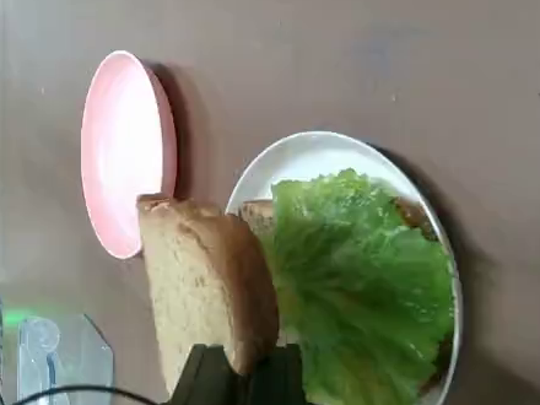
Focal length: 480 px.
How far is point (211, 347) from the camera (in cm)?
14.1
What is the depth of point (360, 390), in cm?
21.9
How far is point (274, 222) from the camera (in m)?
0.264
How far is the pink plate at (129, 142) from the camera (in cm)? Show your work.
Physical size: about 19.0 cm
Opposite edges: (128, 53), (128, 257)
Size in the image = 257 - 53 = 204 px
Depth = focal length * physical size / size in the image = 480 * 19.0 / 204 = 44.7 cm
